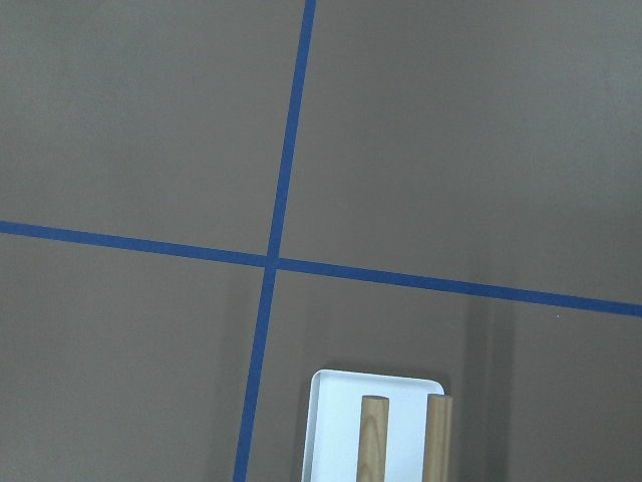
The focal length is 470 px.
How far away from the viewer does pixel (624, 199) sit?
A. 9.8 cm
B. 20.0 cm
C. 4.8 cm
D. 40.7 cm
D

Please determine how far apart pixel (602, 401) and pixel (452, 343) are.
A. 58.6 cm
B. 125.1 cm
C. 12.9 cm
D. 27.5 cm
C

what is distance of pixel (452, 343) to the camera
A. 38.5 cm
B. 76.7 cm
A

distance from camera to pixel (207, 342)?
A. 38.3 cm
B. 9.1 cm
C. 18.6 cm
A

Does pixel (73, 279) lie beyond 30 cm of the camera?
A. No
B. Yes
B

